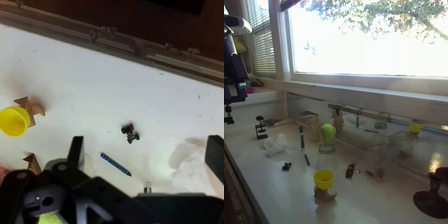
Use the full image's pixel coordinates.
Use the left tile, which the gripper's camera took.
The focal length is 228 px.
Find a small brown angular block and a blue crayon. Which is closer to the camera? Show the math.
Small brown angular block: at (29, 108), depth ≈ 45.9 cm
Blue crayon: at (116, 164), depth ≈ 51.1 cm
Comparison: 45.9 < 51.1
Closer: small brown angular block
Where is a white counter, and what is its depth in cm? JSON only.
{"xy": [102, 80], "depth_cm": 45.0}
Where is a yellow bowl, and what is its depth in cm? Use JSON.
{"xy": [13, 121], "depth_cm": 44.8}
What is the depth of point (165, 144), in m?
0.480
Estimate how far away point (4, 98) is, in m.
0.497
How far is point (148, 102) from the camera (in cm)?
45.2
